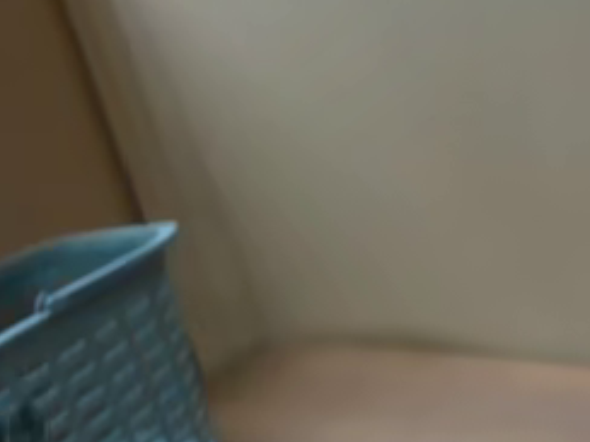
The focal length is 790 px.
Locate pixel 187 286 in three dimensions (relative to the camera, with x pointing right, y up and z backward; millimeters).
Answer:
(-150, -93, -1205)

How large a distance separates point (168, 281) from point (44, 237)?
350 millimetres

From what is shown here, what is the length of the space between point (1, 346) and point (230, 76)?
498 millimetres

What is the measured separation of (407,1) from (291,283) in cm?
49.3

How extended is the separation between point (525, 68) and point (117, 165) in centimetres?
65.4

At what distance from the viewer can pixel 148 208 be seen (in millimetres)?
1199

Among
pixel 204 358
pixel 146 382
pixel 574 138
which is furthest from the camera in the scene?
pixel 204 358

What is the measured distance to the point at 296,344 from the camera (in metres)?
1.145

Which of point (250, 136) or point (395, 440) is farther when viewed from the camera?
point (250, 136)

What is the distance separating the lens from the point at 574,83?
2.203 ft

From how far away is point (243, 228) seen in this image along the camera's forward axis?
46.29 inches

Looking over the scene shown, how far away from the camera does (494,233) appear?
820 millimetres

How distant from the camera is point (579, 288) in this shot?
768 millimetres

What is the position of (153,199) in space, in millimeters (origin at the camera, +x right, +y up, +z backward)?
(-201, 35, -1208)

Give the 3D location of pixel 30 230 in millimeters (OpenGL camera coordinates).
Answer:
(-327, -9, -1065)

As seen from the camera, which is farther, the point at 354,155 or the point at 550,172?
the point at 354,155

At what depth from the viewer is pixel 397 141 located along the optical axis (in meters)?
0.870

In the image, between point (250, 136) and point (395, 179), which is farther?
point (250, 136)

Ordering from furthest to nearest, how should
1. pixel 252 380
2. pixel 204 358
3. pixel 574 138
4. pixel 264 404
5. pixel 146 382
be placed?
1. pixel 204 358
2. pixel 252 380
3. pixel 264 404
4. pixel 146 382
5. pixel 574 138

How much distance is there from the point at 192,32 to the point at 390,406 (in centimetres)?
55.0

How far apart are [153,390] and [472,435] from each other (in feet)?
1.004

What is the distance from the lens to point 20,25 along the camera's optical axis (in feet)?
3.493

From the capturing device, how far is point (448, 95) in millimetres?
787
